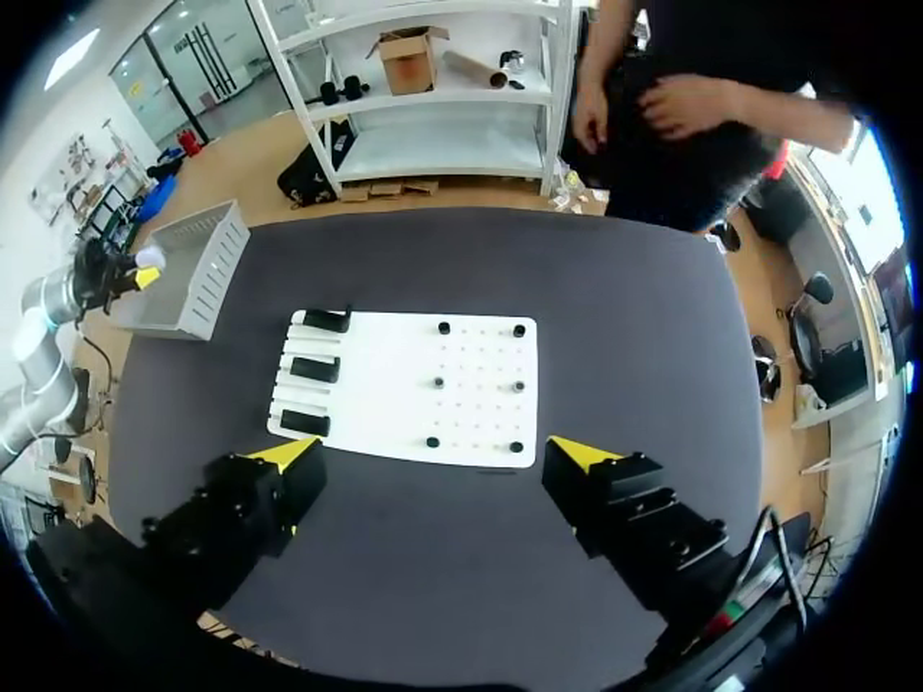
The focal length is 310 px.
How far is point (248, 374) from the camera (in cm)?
34.3
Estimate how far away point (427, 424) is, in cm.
29.5
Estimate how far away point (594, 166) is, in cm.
126.1
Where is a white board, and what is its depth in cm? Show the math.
Location: (411, 391)
Edges: (400, 459), (407, 313)
Apparent span = sqrt((407 - 400)^2 + (459 - 313)^2) = 146 px
True span: about 15.9 cm
Depth = focal length * true span / apparent span = 310 * 15.9 / 146 = 33.8 cm
